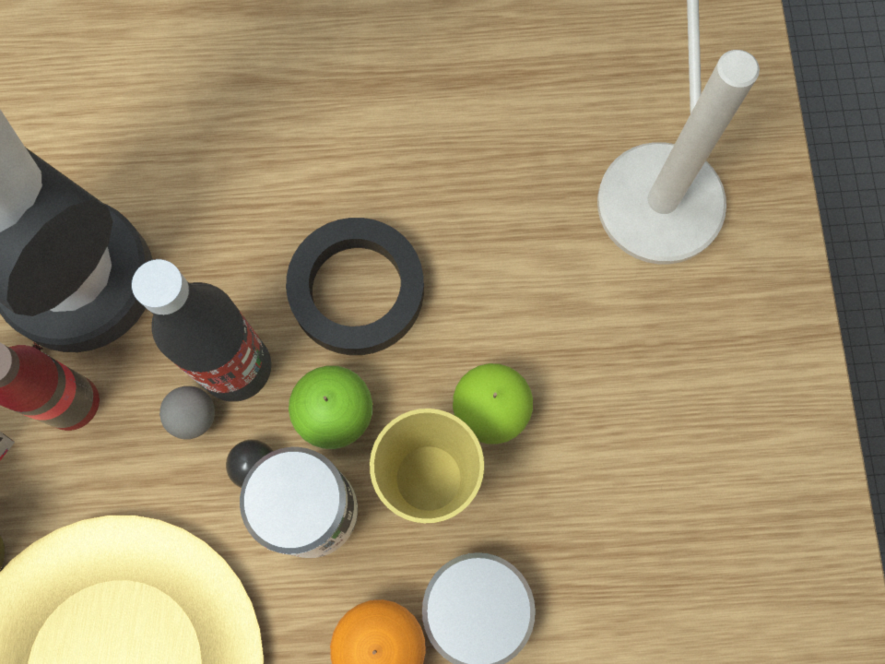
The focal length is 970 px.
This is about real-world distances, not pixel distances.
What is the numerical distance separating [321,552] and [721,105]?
0.43 metres

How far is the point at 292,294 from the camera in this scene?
80.2 cm

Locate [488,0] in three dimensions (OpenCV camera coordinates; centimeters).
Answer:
(4.2, -30.6, 89.8)

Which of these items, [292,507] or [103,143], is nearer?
[292,507]

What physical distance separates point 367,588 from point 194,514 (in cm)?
15.1

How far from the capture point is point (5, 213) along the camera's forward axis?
0.62 meters

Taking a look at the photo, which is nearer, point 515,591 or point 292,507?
point 292,507

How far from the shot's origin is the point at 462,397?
0.76m

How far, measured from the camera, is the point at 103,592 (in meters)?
0.76

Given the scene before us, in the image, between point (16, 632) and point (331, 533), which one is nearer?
point (331, 533)

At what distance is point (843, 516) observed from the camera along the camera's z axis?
780 millimetres

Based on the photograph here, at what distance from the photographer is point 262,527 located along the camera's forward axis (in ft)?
2.20

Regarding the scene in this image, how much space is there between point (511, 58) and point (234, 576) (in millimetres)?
508

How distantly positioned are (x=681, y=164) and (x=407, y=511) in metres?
0.33

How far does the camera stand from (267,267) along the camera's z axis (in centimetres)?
83.3

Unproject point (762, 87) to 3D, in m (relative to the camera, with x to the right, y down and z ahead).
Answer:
(0.288, -0.220, 0.876)

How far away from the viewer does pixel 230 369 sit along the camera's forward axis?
709 millimetres
